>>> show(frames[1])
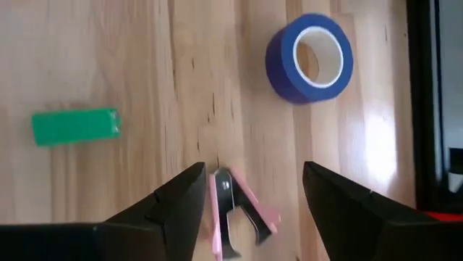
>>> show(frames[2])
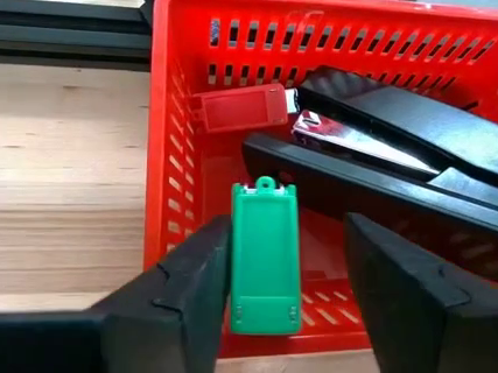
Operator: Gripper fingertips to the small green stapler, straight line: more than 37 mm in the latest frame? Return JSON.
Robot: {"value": false}
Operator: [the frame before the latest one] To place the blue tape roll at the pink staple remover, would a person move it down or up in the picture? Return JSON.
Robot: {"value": "down"}
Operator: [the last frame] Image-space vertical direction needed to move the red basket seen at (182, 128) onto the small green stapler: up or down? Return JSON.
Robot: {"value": "down"}
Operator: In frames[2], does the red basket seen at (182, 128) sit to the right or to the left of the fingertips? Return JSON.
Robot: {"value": "left"}
